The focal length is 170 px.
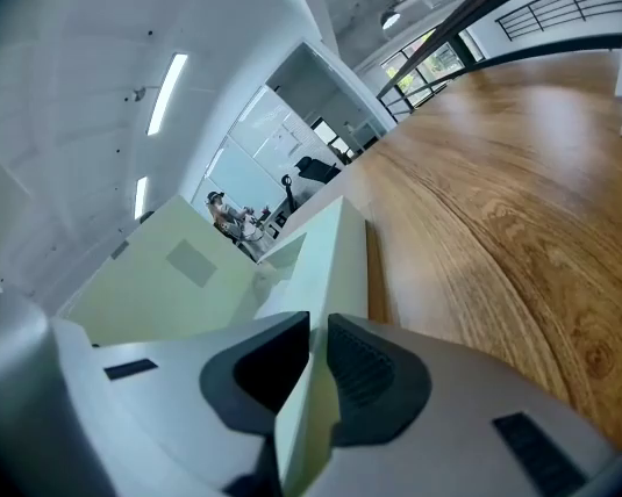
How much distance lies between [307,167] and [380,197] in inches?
99.61

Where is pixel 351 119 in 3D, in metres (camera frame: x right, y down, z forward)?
(1.189, -3.812, 4.275)

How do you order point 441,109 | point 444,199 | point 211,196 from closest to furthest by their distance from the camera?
point 444,199, point 441,109, point 211,196

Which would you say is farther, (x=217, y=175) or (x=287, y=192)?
(x=217, y=175)

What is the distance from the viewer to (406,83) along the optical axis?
352.6cm

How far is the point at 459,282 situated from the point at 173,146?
464.1 centimetres

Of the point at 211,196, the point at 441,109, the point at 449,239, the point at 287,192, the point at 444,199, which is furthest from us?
the point at 287,192

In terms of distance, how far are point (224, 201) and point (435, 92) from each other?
22.335 feet

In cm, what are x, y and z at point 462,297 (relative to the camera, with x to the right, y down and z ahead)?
(10.1, 3.6, 9.5)

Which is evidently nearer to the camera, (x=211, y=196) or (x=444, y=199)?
(x=444, y=199)

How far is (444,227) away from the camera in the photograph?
0.139 meters

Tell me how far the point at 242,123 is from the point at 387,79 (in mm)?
4424

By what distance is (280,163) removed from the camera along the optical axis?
9.246ft

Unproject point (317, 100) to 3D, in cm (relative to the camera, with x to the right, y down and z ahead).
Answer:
(16.7, -428.2, 404.9)

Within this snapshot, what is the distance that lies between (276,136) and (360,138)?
329.7cm

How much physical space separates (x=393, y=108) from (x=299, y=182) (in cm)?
319.6

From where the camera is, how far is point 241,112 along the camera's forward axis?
233.1cm

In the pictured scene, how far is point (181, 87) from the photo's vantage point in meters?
1.827

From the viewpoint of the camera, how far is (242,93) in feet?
6.959

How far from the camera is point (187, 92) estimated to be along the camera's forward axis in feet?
6.582

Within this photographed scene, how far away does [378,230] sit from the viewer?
223 millimetres

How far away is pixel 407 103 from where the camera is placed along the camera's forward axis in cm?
138.8

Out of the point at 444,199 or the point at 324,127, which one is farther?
the point at 324,127
